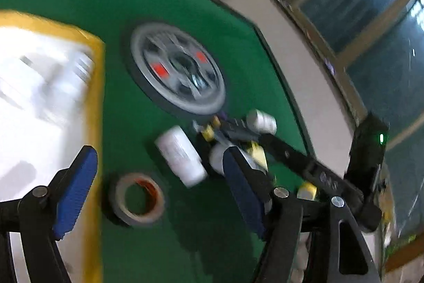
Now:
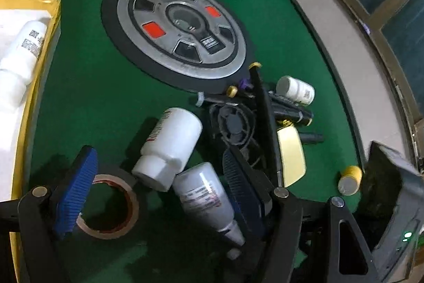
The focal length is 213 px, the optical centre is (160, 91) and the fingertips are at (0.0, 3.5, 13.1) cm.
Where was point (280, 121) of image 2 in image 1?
[251, 145]
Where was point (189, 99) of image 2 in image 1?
[186, 126]
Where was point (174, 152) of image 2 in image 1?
[181, 163]
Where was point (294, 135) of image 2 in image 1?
[262, 155]
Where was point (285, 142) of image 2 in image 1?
[255, 160]
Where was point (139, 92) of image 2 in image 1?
[153, 119]
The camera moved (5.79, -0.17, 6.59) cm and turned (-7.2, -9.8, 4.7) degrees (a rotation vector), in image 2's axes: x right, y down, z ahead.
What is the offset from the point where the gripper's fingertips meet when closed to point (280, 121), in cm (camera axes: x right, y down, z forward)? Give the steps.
In image 1: (251, 145)
Lens distortion: too large to triangulate
Estimated depth ≈ 22.1 cm
Right of the camera ≈ 14.2 cm
Down from the camera ≈ 3.5 cm
From the fingertips = (right, down, depth) - fingertips = (14.2, 3.5, 22.1) - (0.0, 3.5, 13.1) = (14.2, 0.0, 9.0) cm
Between the fingers? no
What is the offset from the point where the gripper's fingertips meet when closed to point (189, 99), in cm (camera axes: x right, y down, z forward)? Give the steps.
In image 1: (186, 126)
Lens distortion: small
Corrected for the turn = (186, 126) rotated by (7.2, 9.8, -4.7) degrees = (225, 96)
Disparity in x = 225 - 189 = 36 px
Pixels from centre = 225 - 160 = 65 px
Depth = (focal length · move right - pixels from centre · move ahead) / disparity = (213 · 5.79 - 65 · 6.59) / 36 = (1233.27 - 428.35) / 36 = 804.92 / 36 = 22.4 cm
Right of the camera = (x - centre x) · depth / focal length = (189 - 160) · 22.4 / 213 = 3.0 cm
Down from the camera = (y - centre y) · depth / focal length = (99 - 91) · 22.4 / 213 = 0.8 cm
From the fingertips = (right, down, depth) - fingertips = (3.0, 0.8, 22.4) - (0.0, 3.5, 13.1) = (3.0, -2.7, 9.3) cm
Between the fingers? no
